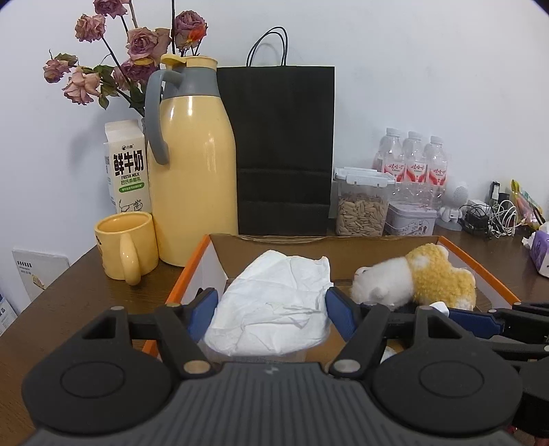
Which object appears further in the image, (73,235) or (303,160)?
(73,235)

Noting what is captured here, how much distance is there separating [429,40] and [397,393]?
75.6 centimetres

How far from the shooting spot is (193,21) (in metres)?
0.301

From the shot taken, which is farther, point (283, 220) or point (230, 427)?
point (283, 220)

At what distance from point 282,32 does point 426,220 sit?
52.2cm

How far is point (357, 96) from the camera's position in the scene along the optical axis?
0.507 meters

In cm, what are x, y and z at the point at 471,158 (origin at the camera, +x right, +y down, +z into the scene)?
(55.8, -20.1, 54.2)

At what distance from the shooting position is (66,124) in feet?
1.691

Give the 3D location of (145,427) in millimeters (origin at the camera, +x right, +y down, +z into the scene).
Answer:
(-25, 39, 35)

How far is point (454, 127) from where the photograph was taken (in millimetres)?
516

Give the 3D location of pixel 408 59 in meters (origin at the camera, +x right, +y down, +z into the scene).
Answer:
(0.332, -0.417, 0.461)

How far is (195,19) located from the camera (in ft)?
0.987

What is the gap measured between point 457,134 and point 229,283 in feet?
2.199

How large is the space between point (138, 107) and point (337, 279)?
468 millimetres

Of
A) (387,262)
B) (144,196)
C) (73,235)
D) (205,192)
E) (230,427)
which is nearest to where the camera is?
(230,427)

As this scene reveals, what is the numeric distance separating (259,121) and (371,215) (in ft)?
0.902

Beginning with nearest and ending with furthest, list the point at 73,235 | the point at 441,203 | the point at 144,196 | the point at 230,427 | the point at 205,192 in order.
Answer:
the point at 230,427 → the point at 205,192 → the point at 144,196 → the point at 441,203 → the point at 73,235

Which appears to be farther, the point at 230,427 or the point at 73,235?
the point at 73,235

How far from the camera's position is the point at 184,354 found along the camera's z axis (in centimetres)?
6.4

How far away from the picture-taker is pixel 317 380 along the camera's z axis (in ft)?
0.174

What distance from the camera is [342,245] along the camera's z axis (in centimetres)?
31.6

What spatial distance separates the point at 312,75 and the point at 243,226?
0.314 meters

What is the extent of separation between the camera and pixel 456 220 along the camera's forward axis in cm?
55.7
